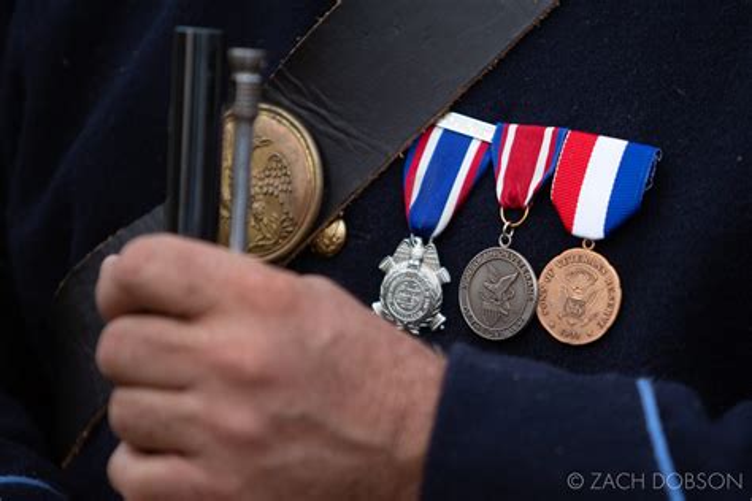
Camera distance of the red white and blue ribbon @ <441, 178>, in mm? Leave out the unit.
686
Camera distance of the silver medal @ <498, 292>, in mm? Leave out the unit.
669
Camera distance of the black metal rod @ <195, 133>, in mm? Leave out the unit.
578
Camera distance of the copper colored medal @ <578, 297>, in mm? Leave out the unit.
660
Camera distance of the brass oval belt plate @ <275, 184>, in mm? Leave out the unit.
700
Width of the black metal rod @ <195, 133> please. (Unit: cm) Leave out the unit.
1.6
